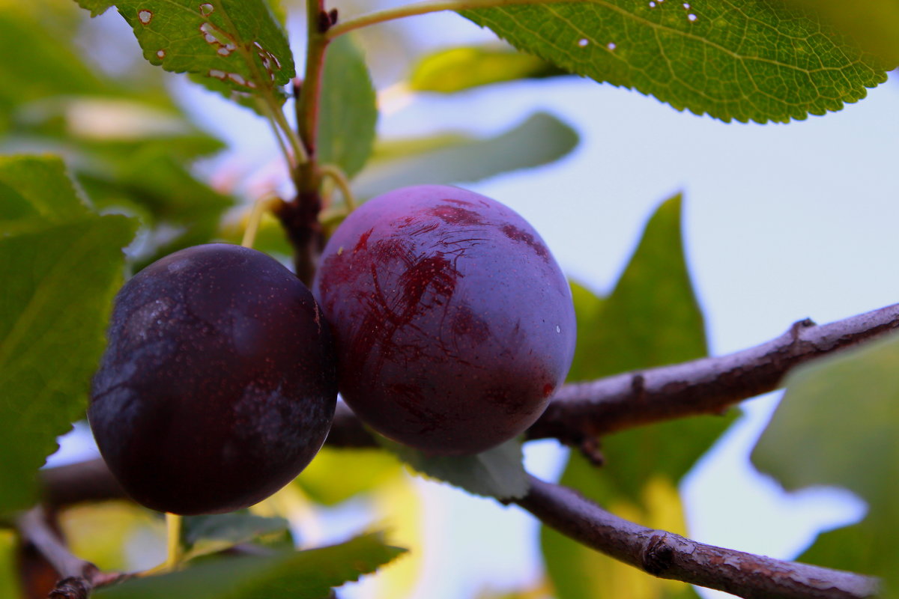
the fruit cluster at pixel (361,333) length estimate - 71 mm
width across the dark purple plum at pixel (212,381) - 38 mm
